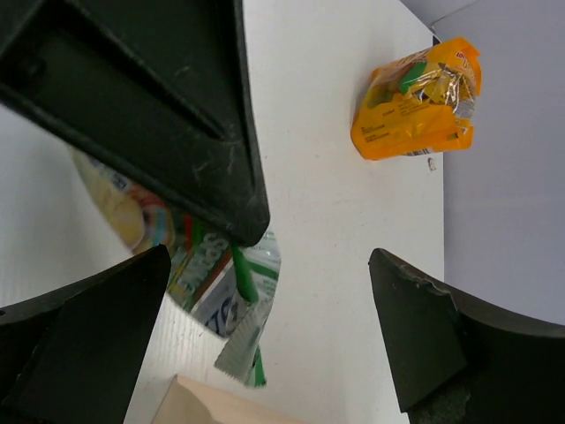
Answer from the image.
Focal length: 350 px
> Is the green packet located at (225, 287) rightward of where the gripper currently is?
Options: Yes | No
No
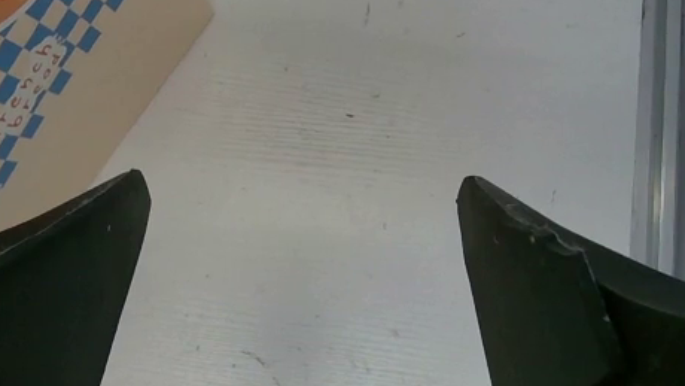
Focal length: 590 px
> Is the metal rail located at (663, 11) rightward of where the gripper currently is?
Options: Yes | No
Yes
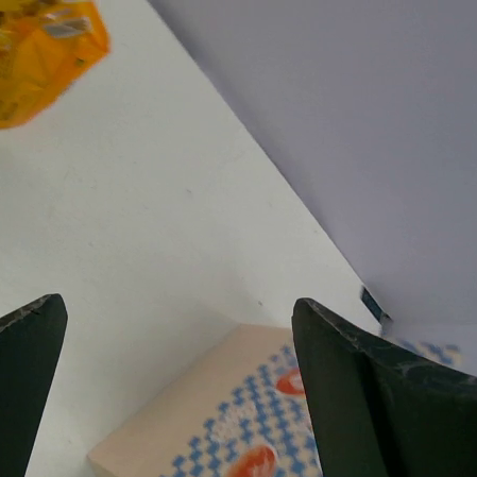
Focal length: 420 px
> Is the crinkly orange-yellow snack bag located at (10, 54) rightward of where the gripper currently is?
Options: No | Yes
No
